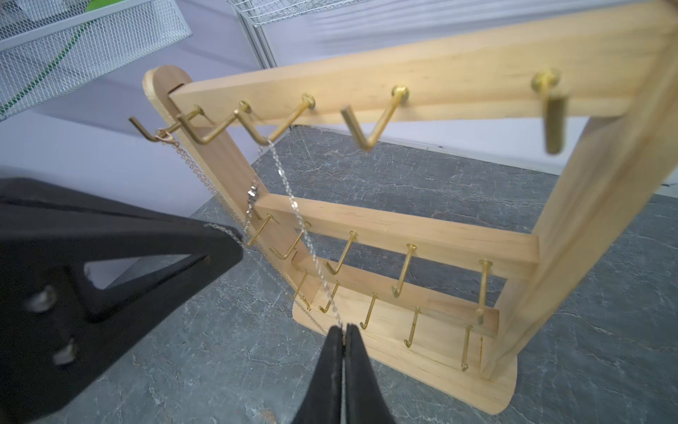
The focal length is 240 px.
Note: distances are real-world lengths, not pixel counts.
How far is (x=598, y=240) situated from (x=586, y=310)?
0.240 m

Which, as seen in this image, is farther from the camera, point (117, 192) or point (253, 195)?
point (117, 192)

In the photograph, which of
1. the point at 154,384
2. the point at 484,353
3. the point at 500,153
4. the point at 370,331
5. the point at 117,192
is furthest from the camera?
the point at 117,192

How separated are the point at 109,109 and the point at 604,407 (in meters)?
0.779

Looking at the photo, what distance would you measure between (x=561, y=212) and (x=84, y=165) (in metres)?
0.674

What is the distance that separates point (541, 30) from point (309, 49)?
22.61 inches

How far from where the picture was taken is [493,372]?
200 mm

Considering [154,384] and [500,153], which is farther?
[500,153]

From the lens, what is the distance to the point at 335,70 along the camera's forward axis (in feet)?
0.287

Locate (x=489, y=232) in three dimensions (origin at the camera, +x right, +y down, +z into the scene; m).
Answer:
(0.080, 0.013, 0.128)

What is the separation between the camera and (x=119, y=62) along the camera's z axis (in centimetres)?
34.0

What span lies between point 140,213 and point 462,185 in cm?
40.7

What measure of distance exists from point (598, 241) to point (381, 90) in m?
0.091

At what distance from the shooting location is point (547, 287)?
108mm

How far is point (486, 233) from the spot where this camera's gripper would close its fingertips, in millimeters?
93

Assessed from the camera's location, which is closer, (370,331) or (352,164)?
(370,331)

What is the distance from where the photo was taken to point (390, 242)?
5.96 inches

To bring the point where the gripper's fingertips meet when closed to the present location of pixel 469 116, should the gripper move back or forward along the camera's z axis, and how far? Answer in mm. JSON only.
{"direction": "back", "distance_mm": 18}

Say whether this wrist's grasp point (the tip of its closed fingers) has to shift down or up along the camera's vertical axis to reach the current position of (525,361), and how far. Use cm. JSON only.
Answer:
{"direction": "down", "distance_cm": 8.9}

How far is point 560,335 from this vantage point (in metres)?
0.233

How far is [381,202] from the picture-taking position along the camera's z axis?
416 mm

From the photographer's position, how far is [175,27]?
373mm

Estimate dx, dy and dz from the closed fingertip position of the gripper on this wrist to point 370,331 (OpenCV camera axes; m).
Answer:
(0.034, 0.083, 0.177)

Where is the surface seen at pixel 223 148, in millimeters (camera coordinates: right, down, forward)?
(-80, -36, 162)

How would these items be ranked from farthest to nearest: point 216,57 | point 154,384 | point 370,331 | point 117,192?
point 216,57
point 117,192
point 154,384
point 370,331

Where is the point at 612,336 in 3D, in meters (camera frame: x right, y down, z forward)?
(0.255, 0.114, 0.223)

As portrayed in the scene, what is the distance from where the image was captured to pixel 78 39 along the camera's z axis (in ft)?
1.003
